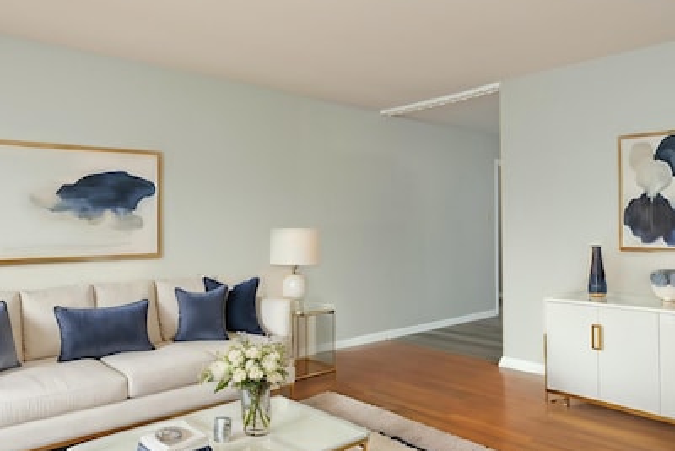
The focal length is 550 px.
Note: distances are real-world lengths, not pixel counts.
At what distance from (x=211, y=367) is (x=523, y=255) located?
295 cm

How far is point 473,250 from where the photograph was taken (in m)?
6.83

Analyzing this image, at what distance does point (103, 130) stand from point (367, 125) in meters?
2.58

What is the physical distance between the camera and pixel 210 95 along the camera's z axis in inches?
187

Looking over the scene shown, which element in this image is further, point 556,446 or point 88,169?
point 88,169

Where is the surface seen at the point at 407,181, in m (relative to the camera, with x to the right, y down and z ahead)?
(0.80, -0.49, 6.10)

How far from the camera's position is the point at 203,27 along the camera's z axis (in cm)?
354

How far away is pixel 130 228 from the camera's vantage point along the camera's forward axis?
4342 millimetres

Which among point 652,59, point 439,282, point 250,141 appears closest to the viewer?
point 652,59

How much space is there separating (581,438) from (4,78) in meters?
4.29

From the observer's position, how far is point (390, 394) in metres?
4.06

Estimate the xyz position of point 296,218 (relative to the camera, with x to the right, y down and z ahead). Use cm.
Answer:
(-38, -7, 529)

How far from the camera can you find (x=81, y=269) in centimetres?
415

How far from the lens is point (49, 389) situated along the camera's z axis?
10.2 ft

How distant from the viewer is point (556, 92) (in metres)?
4.27

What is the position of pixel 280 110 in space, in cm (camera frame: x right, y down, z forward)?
(-51, -107, 516)

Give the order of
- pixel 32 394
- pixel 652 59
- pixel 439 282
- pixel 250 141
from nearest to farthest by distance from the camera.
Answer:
pixel 32 394 → pixel 652 59 → pixel 250 141 → pixel 439 282

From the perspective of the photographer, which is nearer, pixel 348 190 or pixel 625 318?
pixel 625 318

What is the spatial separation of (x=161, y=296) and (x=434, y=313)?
3.33 meters

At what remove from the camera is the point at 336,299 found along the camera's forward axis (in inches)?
219

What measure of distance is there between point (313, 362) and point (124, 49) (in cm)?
288

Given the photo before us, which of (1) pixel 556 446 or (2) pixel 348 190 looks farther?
(2) pixel 348 190

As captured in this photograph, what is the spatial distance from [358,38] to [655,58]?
2.11 metres
